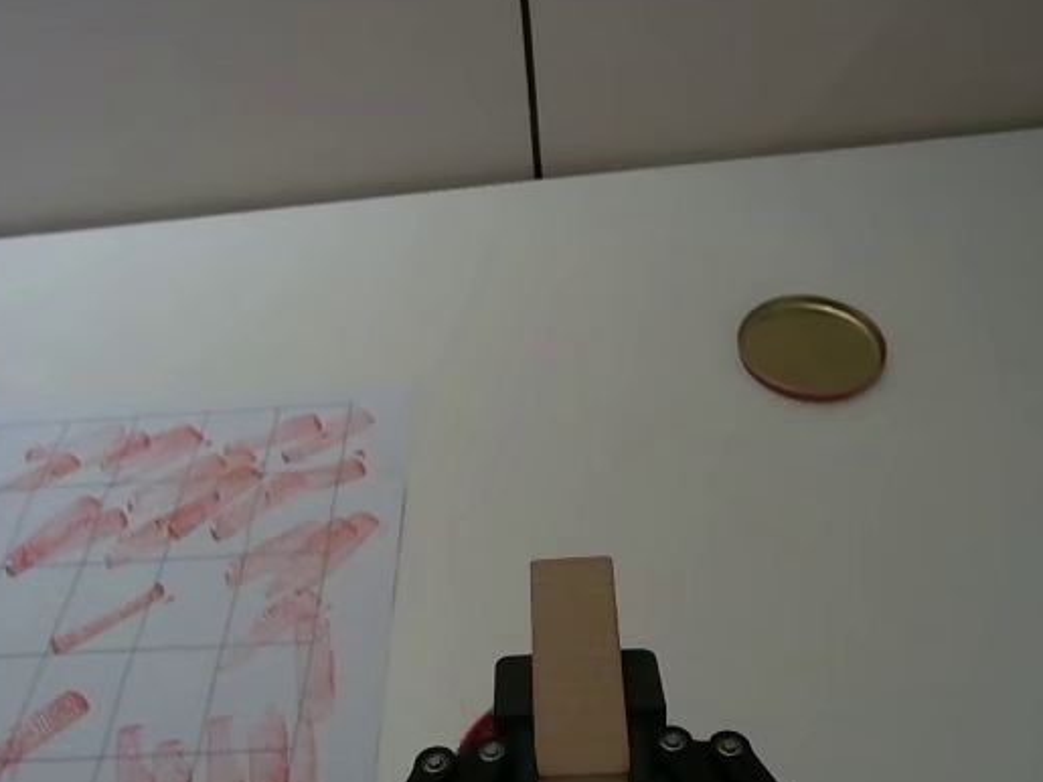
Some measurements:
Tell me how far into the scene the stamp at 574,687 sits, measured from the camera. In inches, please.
Depth: 6 inches.
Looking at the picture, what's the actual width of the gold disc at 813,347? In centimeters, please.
Best guess: 7 centimeters.
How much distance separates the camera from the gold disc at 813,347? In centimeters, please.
The depth is 37 centimeters.
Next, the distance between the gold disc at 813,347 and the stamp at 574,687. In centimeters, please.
Around 26 centimeters, point to point.
